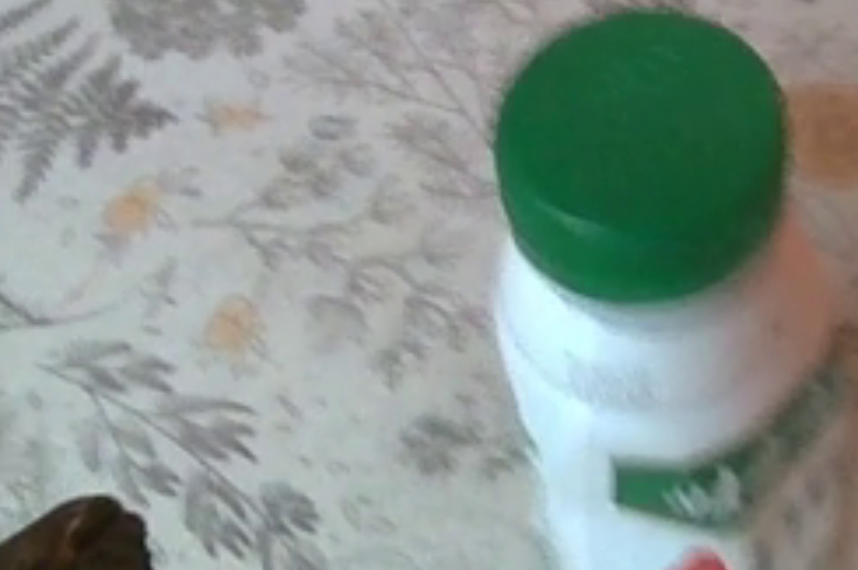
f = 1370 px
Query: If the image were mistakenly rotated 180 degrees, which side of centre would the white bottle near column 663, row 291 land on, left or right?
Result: left
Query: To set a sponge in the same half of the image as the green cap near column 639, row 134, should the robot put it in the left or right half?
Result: right
